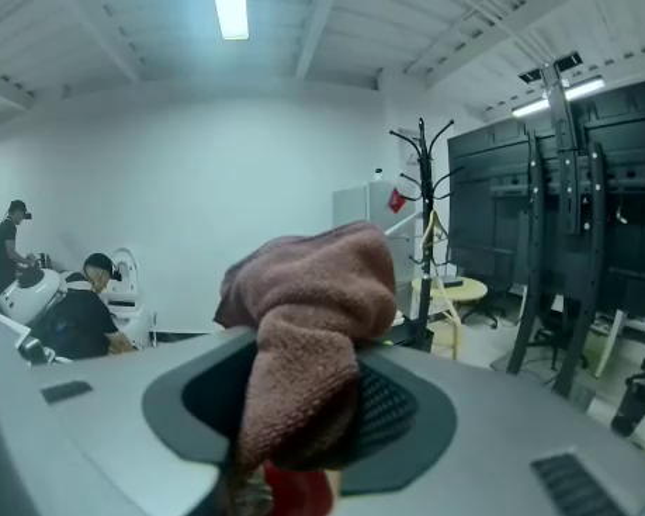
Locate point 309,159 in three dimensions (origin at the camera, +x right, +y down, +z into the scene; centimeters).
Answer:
(-11.1, -92.8, 186.3)

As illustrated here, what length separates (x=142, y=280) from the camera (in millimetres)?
1658

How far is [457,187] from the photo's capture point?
99.6 cm

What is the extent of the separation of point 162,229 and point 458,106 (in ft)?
12.31

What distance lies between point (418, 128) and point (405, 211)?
1.10 meters

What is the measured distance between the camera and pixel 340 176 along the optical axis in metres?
1.97

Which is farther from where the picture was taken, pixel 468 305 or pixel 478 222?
pixel 468 305

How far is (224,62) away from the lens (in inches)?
55.78

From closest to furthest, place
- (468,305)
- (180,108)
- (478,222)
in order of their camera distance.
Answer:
(478,222) → (180,108) → (468,305)

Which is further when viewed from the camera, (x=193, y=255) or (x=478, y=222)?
(x=193, y=255)

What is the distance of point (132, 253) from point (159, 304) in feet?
1.83

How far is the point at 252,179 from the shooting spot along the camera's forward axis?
5.796ft

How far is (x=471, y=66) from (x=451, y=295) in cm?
222.2

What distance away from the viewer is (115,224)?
1.49 m

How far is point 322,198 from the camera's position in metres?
1.97

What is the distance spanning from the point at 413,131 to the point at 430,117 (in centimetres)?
36.8

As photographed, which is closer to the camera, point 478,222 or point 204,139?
point 478,222

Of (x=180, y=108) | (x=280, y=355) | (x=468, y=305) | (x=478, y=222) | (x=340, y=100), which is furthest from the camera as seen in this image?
(x=468, y=305)

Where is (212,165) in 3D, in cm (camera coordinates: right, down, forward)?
(-99.4, -82.1, 164.6)

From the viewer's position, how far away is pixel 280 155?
178.6 centimetres

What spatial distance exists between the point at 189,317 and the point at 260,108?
84.99 inches

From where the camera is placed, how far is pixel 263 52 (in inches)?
55.24

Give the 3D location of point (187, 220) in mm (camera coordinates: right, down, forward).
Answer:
(-1226, -314, 1687)
